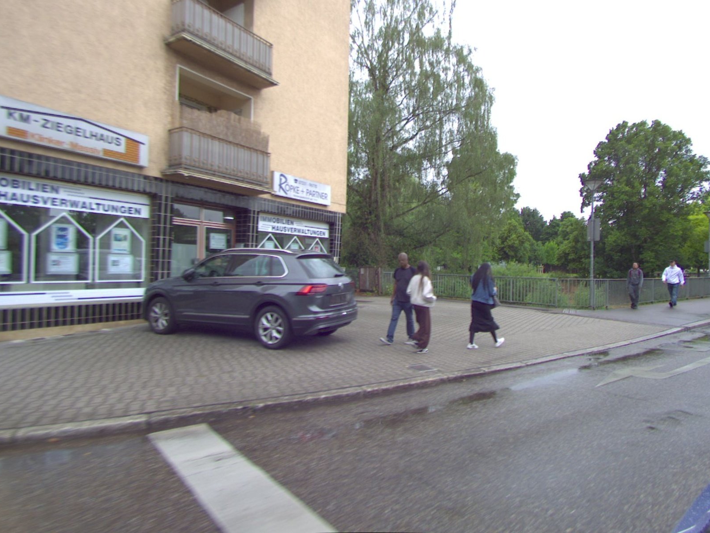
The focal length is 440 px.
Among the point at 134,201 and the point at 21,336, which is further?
the point at 134,201

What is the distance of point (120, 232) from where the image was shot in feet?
31.5

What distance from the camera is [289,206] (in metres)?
13.3

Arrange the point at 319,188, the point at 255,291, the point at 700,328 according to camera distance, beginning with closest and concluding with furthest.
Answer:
the point at 255,291
the point at 700,328
the point at 319,188

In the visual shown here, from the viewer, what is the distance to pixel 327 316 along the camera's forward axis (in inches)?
288

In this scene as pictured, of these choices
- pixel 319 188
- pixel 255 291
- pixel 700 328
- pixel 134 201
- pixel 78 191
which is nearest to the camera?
pixel 255 291

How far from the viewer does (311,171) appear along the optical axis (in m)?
14.2

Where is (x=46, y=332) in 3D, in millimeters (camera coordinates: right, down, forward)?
(-5710, 1171, 8415)

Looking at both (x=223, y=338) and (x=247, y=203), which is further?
(x=247, y=203)

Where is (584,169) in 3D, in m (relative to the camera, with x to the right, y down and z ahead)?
(31.89, -12.88, 59.82)

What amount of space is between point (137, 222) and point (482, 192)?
2167 cm

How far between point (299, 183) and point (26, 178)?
6.90 m

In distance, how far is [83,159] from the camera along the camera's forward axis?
8.70m

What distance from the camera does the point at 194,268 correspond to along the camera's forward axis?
8383 millimetres

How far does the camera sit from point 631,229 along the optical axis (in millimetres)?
53019

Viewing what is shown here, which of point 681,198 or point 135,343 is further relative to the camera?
point 681,198

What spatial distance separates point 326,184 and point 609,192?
53027mm

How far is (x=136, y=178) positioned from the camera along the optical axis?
31.4 ft

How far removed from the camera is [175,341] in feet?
25.8

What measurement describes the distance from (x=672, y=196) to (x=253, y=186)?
5963cm

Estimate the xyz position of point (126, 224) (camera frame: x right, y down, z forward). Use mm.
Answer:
(-5333, -962, 10518)

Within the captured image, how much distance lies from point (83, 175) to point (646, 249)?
59823 millimetres

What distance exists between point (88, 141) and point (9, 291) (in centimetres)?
303
